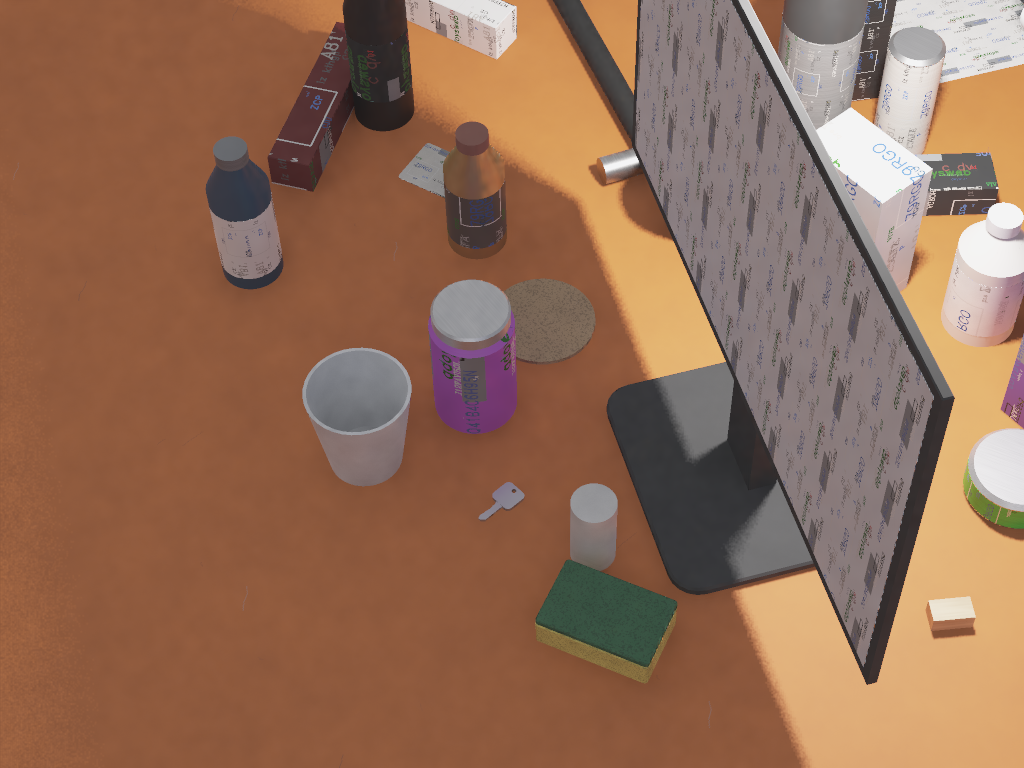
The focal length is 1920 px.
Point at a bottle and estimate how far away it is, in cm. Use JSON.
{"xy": [243, 217], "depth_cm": 171.8}
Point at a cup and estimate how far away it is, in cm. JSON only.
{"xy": [360, 406], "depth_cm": 167.7}
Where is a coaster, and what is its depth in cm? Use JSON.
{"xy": [550, 320], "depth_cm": 176.2}
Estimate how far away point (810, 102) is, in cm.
182.3
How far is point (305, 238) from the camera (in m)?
1.834
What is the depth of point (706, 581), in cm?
158.5
